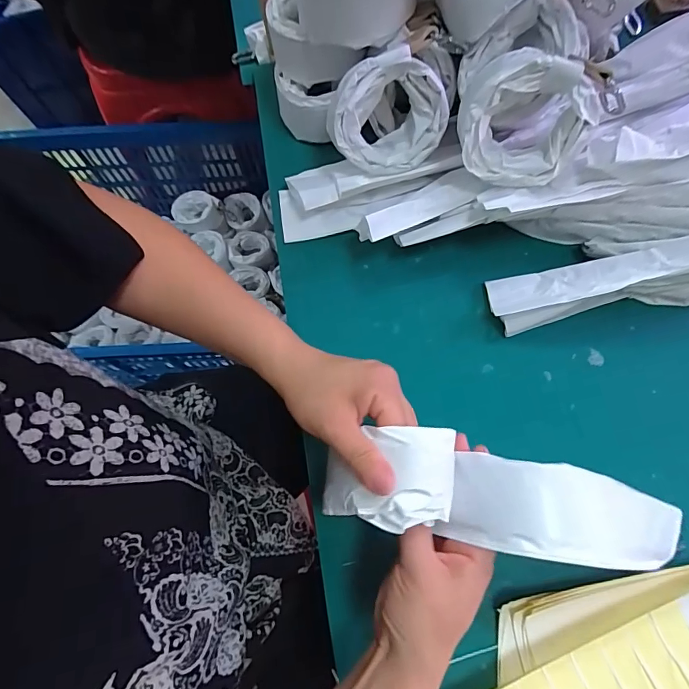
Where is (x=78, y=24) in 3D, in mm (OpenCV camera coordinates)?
(-461, -554, 766)

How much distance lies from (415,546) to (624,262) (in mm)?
306

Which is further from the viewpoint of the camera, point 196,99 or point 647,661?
point 196,99

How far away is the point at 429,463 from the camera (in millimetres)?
261

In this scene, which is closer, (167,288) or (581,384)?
(167,288)

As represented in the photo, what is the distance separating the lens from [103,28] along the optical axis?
760 mm

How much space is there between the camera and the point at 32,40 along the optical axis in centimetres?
105.2

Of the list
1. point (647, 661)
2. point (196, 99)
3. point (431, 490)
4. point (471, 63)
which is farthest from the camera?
point (196, 99)

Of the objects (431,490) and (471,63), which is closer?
(431,490)

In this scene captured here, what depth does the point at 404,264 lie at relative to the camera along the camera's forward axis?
43.0cm

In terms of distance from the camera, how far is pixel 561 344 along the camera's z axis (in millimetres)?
400

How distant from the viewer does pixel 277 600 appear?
42.6 cm

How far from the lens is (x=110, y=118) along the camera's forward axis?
0.96 metres

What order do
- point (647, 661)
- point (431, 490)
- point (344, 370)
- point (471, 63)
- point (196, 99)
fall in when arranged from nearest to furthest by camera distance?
point (431, 490)
point (344, 370)
point (647, 661)
point (471, 63)
point (196, 99)

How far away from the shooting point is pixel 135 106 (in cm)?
93.2

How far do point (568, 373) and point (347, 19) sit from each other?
0.35 m

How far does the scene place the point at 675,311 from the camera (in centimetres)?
41.1

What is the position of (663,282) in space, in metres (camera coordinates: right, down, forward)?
(0.276, -0.053, 0.372)

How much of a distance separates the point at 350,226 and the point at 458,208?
0.10 meters

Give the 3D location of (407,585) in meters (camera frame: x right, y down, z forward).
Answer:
(0.039, 0.146, 0.260)

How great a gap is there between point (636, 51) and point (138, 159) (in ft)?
3.03

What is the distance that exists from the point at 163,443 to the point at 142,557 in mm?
66

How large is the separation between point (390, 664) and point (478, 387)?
0.731ft
